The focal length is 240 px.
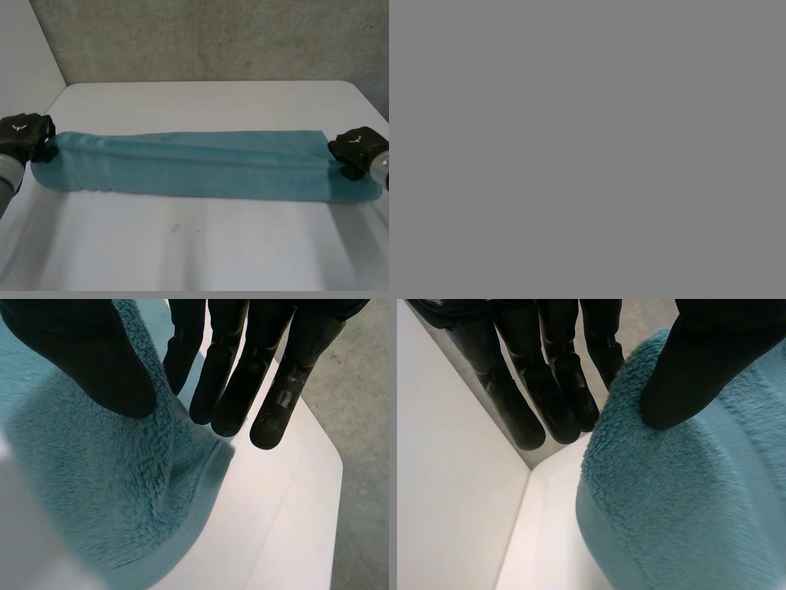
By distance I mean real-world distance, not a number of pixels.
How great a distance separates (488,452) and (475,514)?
0.188 meters

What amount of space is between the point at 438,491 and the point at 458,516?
44 mm

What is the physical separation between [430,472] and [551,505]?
0.656ft

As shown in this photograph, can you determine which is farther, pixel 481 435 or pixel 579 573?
pixel 481 435

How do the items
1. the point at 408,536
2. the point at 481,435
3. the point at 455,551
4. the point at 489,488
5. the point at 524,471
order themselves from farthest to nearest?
the point at 524,471, the point at 481,435, the point at 489,488, the point at 455,551, the point at 408,536

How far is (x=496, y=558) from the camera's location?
1.158 ft

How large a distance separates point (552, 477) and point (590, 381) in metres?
0.285

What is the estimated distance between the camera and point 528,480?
0.633 m

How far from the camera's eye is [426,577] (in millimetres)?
246

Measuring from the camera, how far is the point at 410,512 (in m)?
0.270

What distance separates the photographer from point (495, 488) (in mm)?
466

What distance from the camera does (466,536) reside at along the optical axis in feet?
1.068

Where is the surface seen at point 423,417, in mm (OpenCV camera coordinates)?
(-272, -46, 382)

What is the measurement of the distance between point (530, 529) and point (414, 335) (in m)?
0.478

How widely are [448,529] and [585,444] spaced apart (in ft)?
1.243

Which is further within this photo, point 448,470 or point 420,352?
point 420,352

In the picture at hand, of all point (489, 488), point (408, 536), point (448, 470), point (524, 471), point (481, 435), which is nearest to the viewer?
point (408, 536)

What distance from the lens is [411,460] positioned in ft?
1.024

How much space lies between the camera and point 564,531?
1.147 ft

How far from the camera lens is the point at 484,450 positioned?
0.508 meters

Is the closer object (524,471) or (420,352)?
(420,352)

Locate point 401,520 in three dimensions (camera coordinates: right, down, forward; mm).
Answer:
(-206, 80, 255)

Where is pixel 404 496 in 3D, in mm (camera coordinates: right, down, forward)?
(-217, 58, 274)
